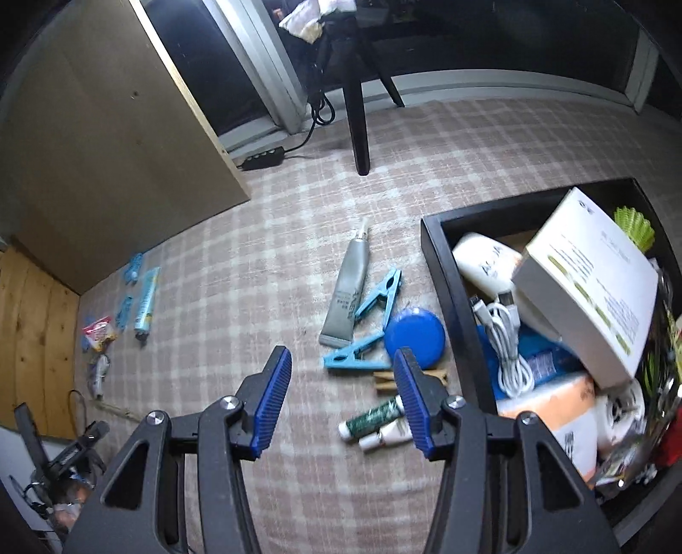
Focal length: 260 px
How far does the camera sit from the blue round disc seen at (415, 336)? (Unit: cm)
Approx. 19.7 centimetres
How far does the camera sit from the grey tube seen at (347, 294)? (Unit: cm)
Approx. 22.9 centimetres
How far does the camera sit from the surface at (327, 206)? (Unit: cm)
Approx. 27.8 centimetres
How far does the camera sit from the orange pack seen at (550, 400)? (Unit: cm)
Approx. 12.2 centimetres
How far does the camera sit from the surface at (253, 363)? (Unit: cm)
Approx. 23.7 centimetres
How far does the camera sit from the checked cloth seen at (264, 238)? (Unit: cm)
Approx. 28.4 centimetres
